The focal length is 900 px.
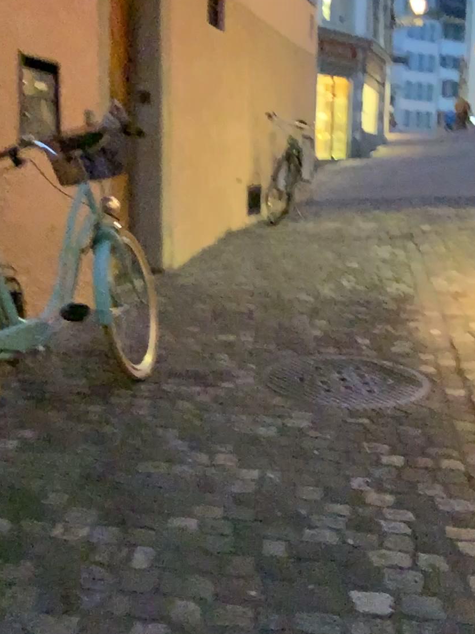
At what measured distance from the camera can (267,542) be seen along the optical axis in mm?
2403

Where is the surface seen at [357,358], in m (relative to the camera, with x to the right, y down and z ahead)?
(0.52, 0.18, 3.95)

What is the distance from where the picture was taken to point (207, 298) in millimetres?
4874

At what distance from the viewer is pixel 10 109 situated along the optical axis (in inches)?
157

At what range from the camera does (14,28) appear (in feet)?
13.0

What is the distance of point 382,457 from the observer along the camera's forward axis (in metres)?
2.98

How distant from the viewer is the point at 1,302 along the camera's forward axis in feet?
10.2

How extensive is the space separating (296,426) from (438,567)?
37.8 inches

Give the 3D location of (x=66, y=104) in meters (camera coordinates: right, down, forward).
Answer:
(-0.88, -1.08, 4.60)

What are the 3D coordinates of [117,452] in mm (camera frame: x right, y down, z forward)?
(-391, 441, 2915)

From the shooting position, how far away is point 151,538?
2397 millimetres

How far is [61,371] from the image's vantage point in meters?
3.64

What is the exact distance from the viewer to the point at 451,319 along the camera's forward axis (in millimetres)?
4555
